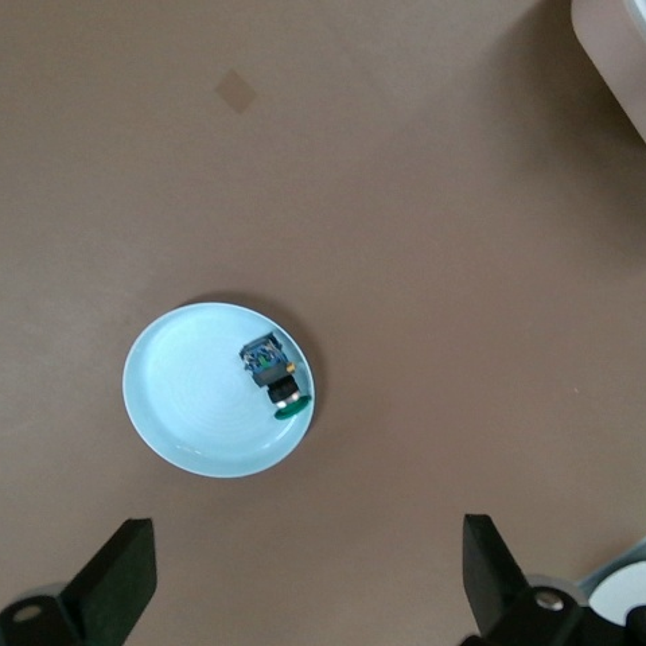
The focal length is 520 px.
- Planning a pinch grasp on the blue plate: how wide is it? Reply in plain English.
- To fit around the blue plate, the fingers should spread 0.185 m.
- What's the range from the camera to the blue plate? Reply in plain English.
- Measured from the camera, the blue plate is 0.532 m away.
